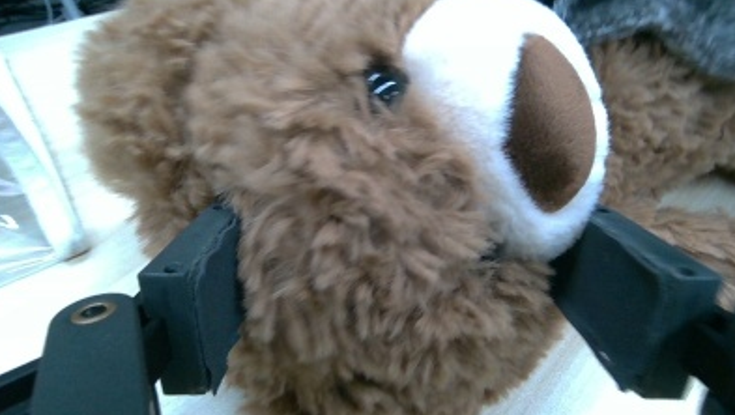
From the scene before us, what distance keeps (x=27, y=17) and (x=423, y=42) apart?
211.3 cm

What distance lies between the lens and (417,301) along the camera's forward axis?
7.5 centimetres

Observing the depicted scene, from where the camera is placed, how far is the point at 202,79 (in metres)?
0.08

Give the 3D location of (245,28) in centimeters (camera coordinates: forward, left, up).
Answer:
(8.0, 2.4, 3.5)

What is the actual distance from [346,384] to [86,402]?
0.04 metres

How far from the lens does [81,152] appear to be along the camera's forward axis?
21.3cm

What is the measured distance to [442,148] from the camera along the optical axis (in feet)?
0.24

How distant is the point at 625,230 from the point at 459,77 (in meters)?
0.04

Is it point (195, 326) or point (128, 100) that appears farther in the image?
point (128, 100)

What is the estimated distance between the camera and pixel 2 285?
16.0 cm

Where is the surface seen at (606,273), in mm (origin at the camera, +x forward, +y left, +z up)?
(75, -44, -12)

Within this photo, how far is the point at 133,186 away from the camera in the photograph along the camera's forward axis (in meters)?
0.09

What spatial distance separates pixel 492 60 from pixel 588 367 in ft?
0.44

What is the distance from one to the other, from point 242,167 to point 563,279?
7.0cm

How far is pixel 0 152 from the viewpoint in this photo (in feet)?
0.50

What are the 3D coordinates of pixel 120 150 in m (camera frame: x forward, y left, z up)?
(0.089, 0.054, 0.013)

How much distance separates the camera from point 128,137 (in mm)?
87

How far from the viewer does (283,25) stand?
76 mm

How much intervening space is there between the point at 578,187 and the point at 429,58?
0.04 m
